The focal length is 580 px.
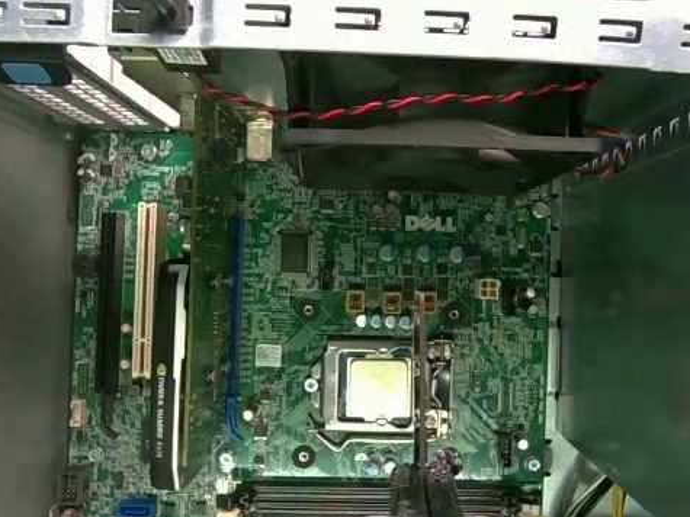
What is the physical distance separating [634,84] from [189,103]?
6.40 inches

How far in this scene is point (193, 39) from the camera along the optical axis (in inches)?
5.67

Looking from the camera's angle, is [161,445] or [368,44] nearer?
[368,44]

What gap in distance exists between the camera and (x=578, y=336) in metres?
0.27

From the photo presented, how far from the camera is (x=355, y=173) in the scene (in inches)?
8.68

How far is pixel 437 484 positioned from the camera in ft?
0.47

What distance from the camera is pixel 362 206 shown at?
0.979ft

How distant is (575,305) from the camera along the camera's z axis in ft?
0.92

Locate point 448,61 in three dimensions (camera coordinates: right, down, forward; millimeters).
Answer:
(27, -51, 148)

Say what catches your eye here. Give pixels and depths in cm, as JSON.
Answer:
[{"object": "large green motherboard", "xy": [388, 240], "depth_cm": 29.7}]

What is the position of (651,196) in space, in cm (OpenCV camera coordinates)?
(11.2, -2.3, 20.2)

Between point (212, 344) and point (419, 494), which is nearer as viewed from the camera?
point (419, 494)

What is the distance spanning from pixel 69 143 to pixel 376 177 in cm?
16.9

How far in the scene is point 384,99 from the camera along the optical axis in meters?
0.16

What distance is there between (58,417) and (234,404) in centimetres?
9.0

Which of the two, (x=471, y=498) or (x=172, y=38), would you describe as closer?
(x=172, y=38)

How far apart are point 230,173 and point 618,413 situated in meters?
0.20

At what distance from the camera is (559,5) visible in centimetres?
13.9
